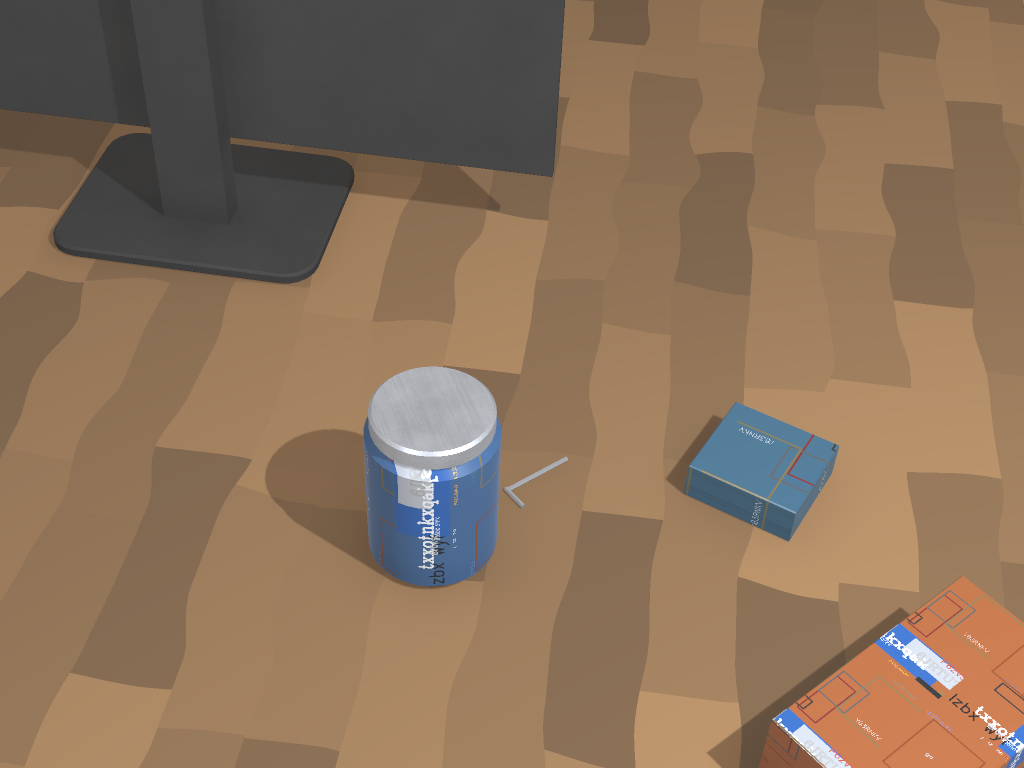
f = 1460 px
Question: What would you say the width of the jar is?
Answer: About 8.2 centimeters

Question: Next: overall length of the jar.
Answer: About 14.1 centimeters

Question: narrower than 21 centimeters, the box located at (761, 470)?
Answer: Yes

